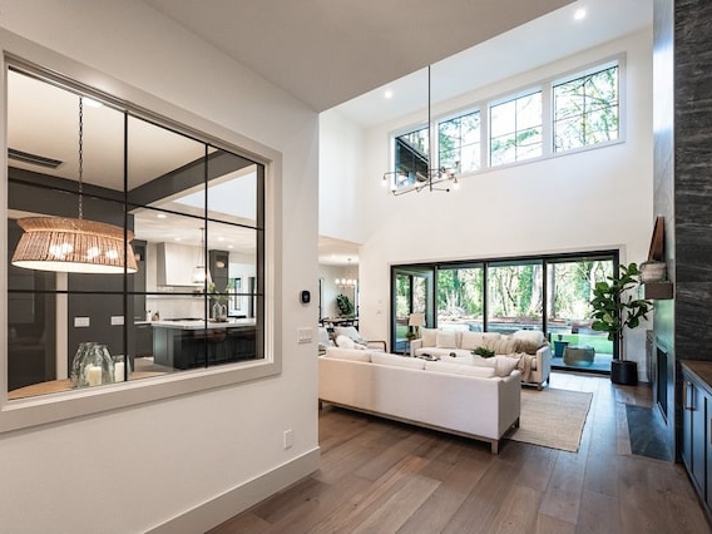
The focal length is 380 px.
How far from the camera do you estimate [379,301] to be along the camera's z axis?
10.0 metres

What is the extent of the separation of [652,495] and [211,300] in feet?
11.4

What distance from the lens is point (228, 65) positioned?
247 centimetres

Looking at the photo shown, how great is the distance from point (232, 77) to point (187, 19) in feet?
1.38

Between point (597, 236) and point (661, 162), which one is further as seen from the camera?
point (597, 236)

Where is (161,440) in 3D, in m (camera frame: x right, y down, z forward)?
(-1.07, 0.95, 2.04)

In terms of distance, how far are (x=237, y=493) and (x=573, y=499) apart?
2.34 metres

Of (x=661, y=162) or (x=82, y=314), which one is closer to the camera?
(x=82, y=314)

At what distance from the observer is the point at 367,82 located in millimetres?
2807

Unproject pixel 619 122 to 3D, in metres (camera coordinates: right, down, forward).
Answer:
(4.77, -2.63, 7.00)

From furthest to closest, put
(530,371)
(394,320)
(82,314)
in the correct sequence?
(394,320) > (530,371) > (82,314)

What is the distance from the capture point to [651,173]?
661 cm

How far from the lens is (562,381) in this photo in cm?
663

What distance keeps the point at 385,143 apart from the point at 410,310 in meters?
4.44

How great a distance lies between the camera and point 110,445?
1826 mm

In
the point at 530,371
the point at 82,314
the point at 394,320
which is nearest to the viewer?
the point at 82,314

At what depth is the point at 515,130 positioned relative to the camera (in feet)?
27.1

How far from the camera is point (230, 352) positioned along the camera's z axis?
8.44 ft

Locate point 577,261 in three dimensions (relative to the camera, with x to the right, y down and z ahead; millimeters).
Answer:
(4305, -111, 7506)

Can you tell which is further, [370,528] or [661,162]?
[661,162]

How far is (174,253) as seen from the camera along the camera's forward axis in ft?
7.81

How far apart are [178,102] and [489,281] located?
7.61m

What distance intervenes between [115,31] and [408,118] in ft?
28.0
